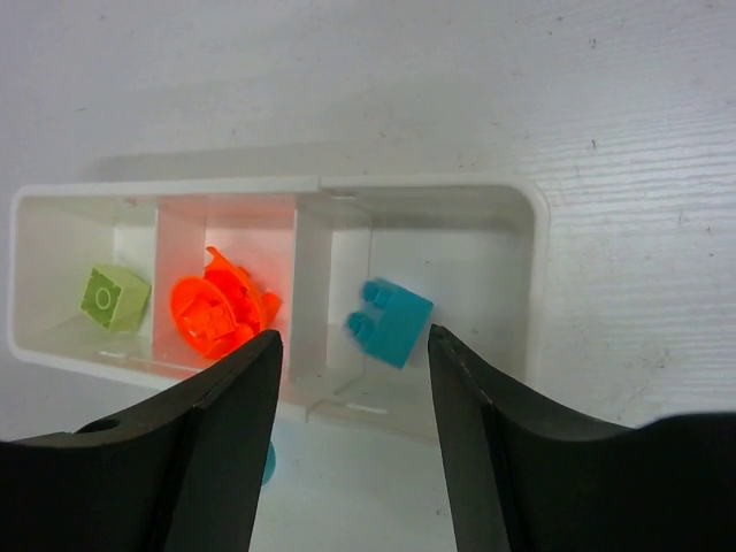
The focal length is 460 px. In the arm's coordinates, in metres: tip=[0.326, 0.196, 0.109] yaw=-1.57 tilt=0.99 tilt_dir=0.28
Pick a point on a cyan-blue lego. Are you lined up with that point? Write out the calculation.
Cyan-blue lego: at (389, 322)
Where the gripper would land if lowered vertically: (412, 329)
Offset right in the image: about -0.009 m
Offset up in the image: about 0.003 m
Image right, in the arm's axes = (cos(yaw), sin(yaw)) = (cos(-1.57), sin(-1.57)) = (0.001, -1.000)
Image up, in the arm's axes = (-sin(yaw), cos(yaw)) = (1.000, 0.001)
Move = offset right * image right + offset up * image up = -0.009 * (0.001, -1.000) + 0.003 * (1.000, 0.001) = (0.003, 0.009) m
Target = tip + move = (0.326, 0.196) + (0.003, 0.009) = (0.329, 0.205) m
Distance to move = sqrt(0.003^2 + 0.009^2) = 0.009 m
Lined up (within 0.02 m)? 0.009 < 0.02, so yes
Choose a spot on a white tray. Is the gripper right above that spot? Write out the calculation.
White tray: at (461, 238)
Where the gripper would land if lowered vertically: (412, 329)
Offset right in the image: about 0.019 m
Offset up in the image: about 0.042 m
Image right, in the arm's axes = (cos(yaw), sin(yaw)) = (cos(-1.57), sin(-1.57)) = (0.001, -1.000)
Image up, in the arm's axes = (-sin(yaw), cos(yaw)) = (1.000, 0.001)
Move = offset right * image right + offset up * image up = 0.019 * (0.001, -1.000) + 0.042 * (1.000, 0.001) = (0.042, -0.019) m
Target = tip + move = (0.326, 0.196) + (0.042, -0.019) = (0.368, 0.177) m
Distance to move = sqrt(0.042^2 + (-0.019)^2) = 0.046 m
Lined up (within 0.02 m)? 0.046 >= 0.02, so no
